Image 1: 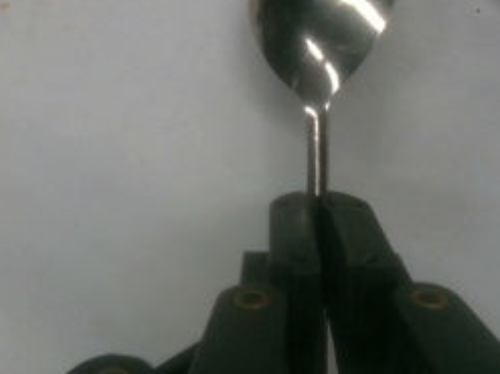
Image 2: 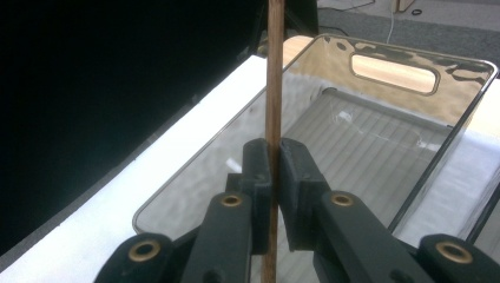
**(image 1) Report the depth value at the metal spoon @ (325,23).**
8.5 centimeters

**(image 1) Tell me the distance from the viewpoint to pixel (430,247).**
12.2 centimeters

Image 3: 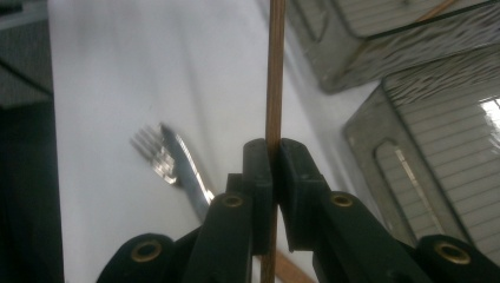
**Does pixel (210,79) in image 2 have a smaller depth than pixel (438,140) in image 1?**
No

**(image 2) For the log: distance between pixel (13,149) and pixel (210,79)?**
83.6 centimeters

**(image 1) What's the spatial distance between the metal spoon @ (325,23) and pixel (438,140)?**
5.7 centimeters

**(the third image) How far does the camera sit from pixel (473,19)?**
18.7 centimeters

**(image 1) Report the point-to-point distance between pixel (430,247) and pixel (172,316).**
7.7 centimeters

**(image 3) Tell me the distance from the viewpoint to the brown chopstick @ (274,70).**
8.5 centimeters

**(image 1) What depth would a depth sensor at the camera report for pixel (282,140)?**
12.5 centimeters

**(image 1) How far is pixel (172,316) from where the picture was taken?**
12.8 centimeters

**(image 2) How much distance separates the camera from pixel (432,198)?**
21.2 centimeters

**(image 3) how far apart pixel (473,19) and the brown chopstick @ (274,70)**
19.8 centimeters

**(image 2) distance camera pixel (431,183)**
20.7 centimeters

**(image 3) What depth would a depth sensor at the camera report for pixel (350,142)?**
21.8 centimeters

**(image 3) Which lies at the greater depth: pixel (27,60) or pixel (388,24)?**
Pixel (27,60)

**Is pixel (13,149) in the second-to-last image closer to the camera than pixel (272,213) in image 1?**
No

